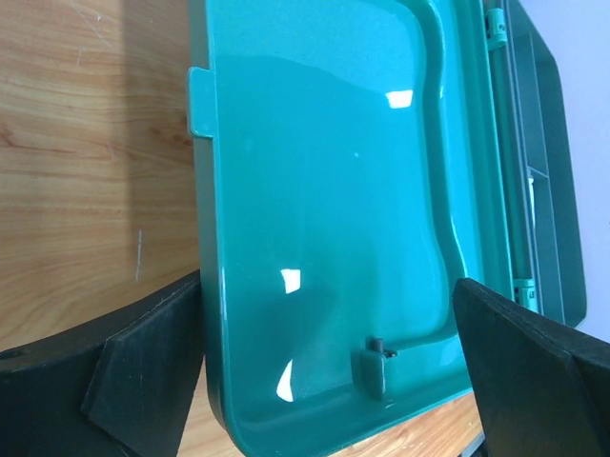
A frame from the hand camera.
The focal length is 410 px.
* **end effector tip to the lid @ (352, 188) distance (cm):** 5.0
